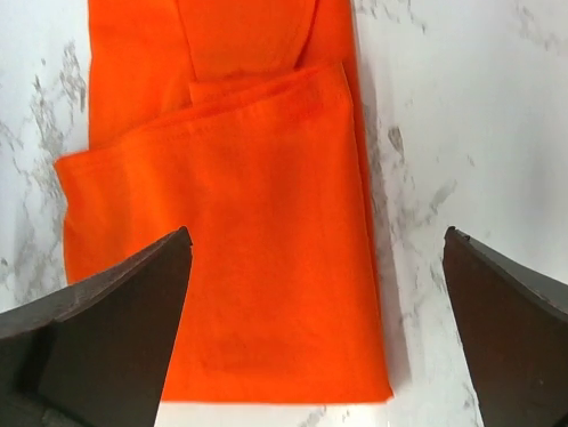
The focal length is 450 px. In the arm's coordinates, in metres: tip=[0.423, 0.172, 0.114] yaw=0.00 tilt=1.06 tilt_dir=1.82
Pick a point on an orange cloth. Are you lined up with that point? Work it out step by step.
Orange cloth: at (226, 104)
Spot straight below the gripper: (392, 242)
Offset right in the picture ≈ -0.091 m
Offset up in the picture ≈ 0.081 m
Picture right, in the arm's axes = (cos(yaw), sin(yaw)) = (cos(0.00), sin(0.00)) = (1.000, 0.000)
Picture up, in the arm's axes = (-sin(yaw), cos(yaw)) = (0.000, 1.000)
Move = offset right · picture right + offset up · picture up = -0.091 · (1.000, 0.000) + 0.081 · (0.000, 1.000) = (-0.091, 0.081) m
New position = tip + move = (0.423, 0.172) + (-0.091, 0.081) = (0.332, 0.253) m
Distance to move = √((-0.091)² + 0.081²) = 0.122 m
Lined up (within 0.02 m)? 0.122 ≥ 0.02, so no
